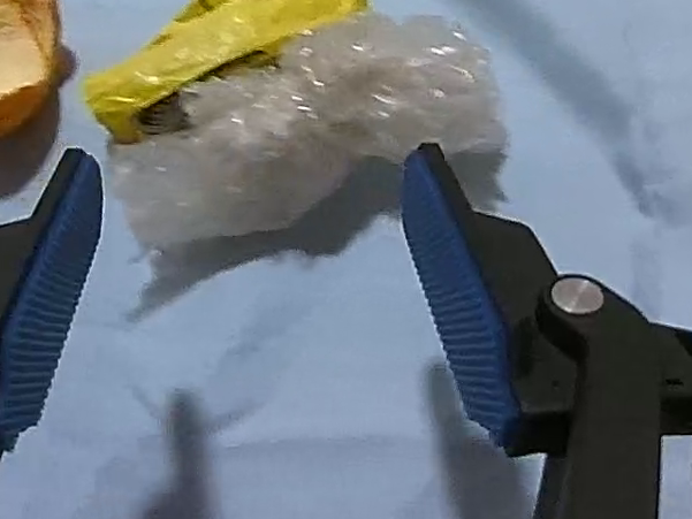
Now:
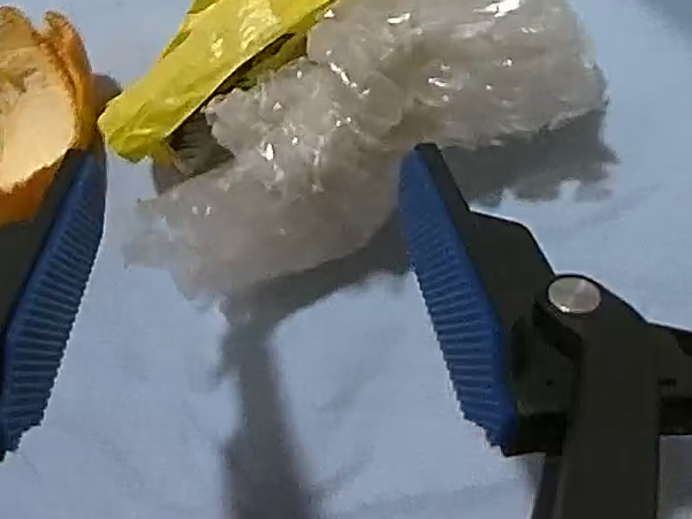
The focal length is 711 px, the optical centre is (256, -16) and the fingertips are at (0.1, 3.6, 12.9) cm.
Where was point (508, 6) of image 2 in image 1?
[446, 50]
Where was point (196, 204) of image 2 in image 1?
[162, 157]
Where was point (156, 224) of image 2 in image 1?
[122, 168]
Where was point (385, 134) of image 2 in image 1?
[334, 126]
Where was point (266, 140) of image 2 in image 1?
[237, 111]
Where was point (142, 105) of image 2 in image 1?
[126, 78]
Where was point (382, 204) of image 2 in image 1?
[316, 189]
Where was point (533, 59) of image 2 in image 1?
[458, 96]
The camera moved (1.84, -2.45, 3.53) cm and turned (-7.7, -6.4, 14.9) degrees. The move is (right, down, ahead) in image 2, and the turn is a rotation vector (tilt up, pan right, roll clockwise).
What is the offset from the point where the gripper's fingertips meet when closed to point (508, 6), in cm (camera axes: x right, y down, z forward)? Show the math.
Match in image 1: (446, 50)
Lens distortion: small
Corrected for the turn = (446, 50) rotated by (7.7, 6.4, -14.9) degrees = (532, -108)
Disparity in y = -108 − 6 = -114 px
Pixels from centre = -108 − (-16) = -92 px
Depth = (focal length × move down − pixels from centre × move ahead) / disparity = (711 × (-2.45) − (-92) × 3.53) / (-114) = (-1741.95 − (-324.76)) / (-114) = -1417.19 / (-114) = 12.4 cm
Right of the camera ≈ 4.6 cm
Down from the camera ≈ 0.4 cm
Offset = (right, down, depth) − fingertips = (4.6, 0.4, 12.4) − (0.1, 3.6, 12.9) = (4.5, -3.2, -0.5) cm
Between the fingers? no
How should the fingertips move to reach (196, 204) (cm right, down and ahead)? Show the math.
Match in image 1: (162, 157)
Lens distortion: small
Corrected for the turn = (162, 157) rotated by (7.7, 6.4, -14.9) degrees = (276, 66)
Disparity in y = 66 − 204 = -138 px
Pixels from centre = 66 − (-16) = 82 px
Depth = (focal length × move down − pixels from centre × move ahead) / disparity = (711 × (-2.45) − 82 × 3.53) / (-138) = (-1741.95 − 289.46) / (-138) = -2031.41 / (-138) = 14.7 cm
Right of the camera ≈ -1.3 cm
Down from the camera ≈ 4.7 cm
Offset = (right, down, depth) − fingertips = (-1.3, 4.7, 14.7) − (0.1, 3.6, 12.9) = (-1.4, 1.1, 1.8) cm
Between the fingers? maybe
